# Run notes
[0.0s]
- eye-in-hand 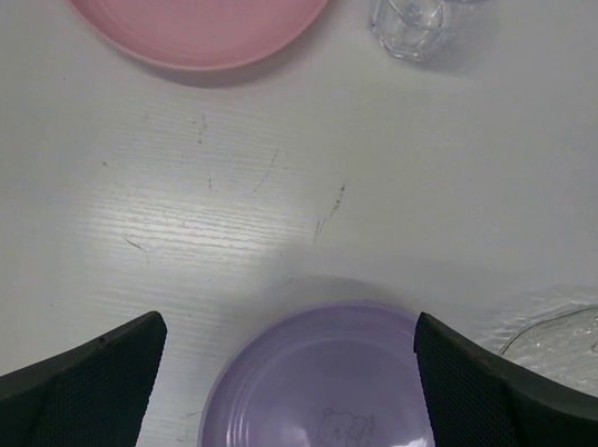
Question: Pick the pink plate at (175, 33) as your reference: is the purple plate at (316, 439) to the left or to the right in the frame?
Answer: right

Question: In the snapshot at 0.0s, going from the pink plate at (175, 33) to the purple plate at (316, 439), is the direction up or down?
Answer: down

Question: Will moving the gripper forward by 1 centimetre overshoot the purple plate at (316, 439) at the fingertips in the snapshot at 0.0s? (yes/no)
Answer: No

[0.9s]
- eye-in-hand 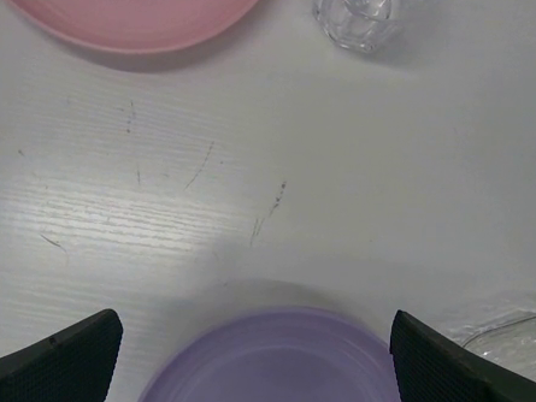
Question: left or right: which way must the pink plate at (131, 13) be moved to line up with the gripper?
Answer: right

